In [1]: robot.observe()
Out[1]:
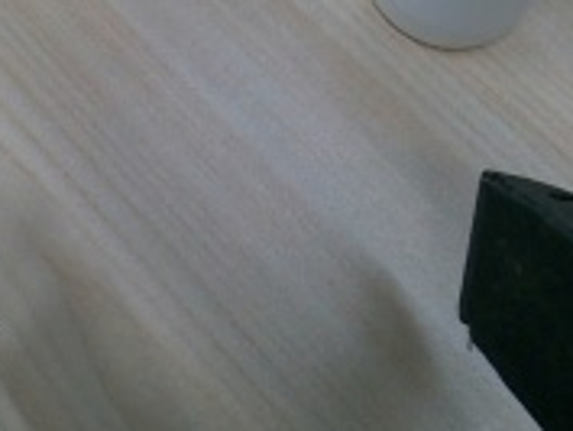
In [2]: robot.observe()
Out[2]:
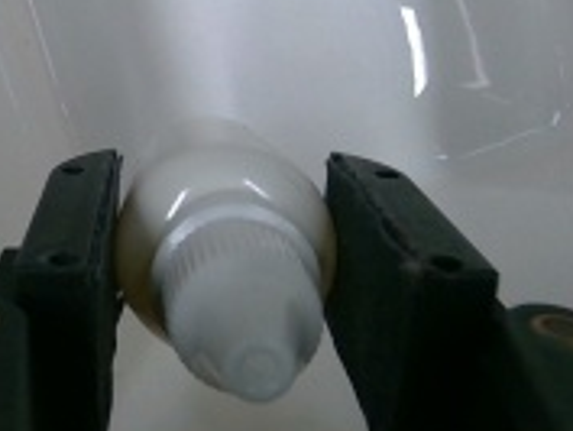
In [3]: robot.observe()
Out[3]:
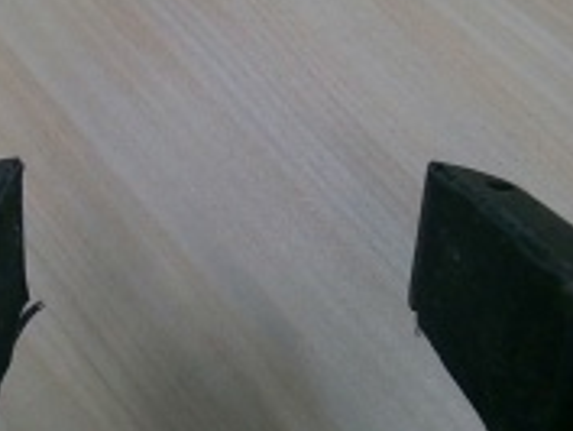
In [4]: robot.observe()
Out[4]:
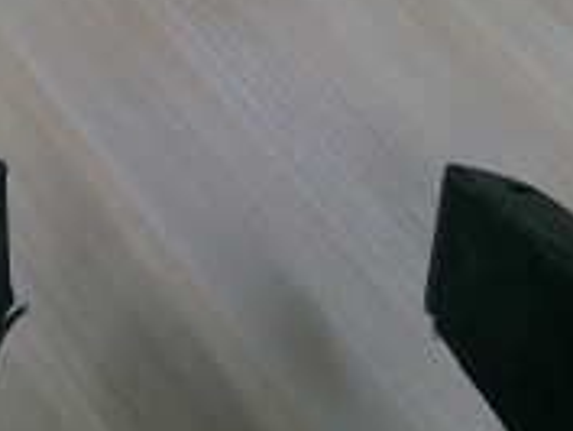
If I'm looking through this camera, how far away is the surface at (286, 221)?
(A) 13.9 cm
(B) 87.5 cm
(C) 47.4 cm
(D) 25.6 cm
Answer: (A)
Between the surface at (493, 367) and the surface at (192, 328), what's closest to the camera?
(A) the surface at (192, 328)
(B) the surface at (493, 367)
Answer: (B)
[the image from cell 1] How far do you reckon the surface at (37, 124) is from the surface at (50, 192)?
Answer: 1.3 cm
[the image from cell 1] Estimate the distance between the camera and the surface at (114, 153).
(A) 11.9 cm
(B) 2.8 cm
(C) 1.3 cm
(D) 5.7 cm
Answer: (A)
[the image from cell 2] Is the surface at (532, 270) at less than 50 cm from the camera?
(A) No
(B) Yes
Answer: (B)
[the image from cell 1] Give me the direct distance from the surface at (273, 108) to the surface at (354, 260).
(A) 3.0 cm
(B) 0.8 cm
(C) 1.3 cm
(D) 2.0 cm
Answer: (A)
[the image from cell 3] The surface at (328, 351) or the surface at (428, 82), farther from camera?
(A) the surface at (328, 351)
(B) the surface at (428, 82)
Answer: (B)
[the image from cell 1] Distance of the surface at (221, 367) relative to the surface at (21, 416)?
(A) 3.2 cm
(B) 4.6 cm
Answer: (A)
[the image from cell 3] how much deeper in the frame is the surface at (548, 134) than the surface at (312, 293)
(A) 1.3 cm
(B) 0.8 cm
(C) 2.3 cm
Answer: (C)
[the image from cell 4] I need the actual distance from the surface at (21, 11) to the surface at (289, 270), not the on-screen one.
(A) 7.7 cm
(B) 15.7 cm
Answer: (A)
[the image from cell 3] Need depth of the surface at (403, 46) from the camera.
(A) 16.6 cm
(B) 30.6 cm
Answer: (A)
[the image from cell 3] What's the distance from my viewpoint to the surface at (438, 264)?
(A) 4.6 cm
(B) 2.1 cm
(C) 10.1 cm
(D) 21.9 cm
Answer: (C)
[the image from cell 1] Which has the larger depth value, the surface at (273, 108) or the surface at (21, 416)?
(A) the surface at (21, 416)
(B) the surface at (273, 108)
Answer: (B)
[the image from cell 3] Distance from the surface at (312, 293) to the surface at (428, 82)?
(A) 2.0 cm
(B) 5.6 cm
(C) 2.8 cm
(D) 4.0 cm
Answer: (B)
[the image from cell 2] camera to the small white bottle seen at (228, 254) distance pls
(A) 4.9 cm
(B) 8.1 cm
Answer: (B)
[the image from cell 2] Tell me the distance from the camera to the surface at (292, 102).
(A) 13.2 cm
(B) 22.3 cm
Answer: (B)
